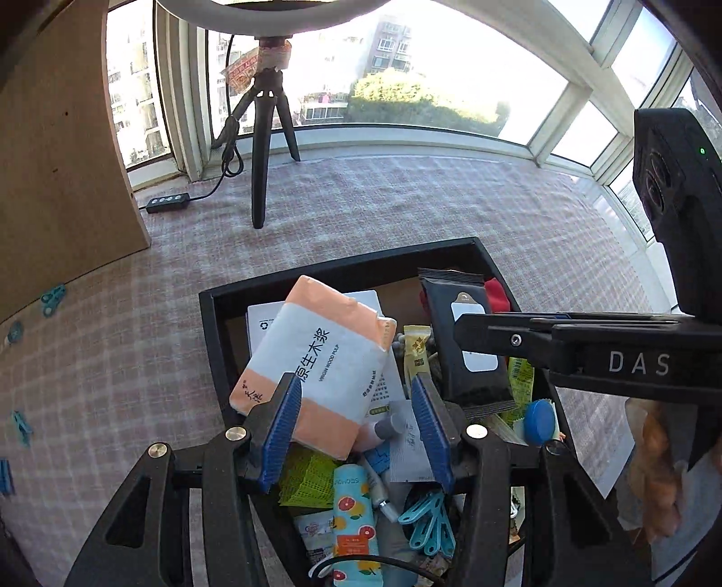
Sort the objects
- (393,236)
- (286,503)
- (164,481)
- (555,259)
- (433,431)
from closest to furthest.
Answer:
(164,481)
(433,431)
(286,503)
(393,236)
(555,259)

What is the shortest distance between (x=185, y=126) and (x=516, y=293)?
506mm

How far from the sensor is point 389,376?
0.23m

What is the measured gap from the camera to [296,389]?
0.12 metres

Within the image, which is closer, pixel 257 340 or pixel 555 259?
pixel 257 340

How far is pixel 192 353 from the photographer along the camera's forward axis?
9.19 inches

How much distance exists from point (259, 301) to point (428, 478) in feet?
0.66

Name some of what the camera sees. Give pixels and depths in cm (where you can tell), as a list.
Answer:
- grapefruit-print tube [354,515]: 15.3 cm
- wipes pack [449,345]
- power strip [167,203]: 28.5 cm
- orange-and-white tissue pack [316,361]: 17.3 cm
- ring-light tripod [266,136]
- blue cap [539,418]: 21.0 cm

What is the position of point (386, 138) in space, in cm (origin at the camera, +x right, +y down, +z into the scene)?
(5.4, -30.2, 43.8)

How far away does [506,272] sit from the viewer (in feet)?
1.21

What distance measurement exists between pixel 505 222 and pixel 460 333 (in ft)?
1.27

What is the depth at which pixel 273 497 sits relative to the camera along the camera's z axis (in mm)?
163

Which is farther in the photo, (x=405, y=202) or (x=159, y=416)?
(x=405, y=202)

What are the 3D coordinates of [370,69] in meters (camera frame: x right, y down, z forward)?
(0.023, -0.385, 0.333)

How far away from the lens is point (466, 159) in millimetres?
499

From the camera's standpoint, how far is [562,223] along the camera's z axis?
0.50 meters

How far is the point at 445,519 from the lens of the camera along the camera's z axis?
0.515 feet

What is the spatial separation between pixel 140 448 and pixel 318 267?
25.3 cm
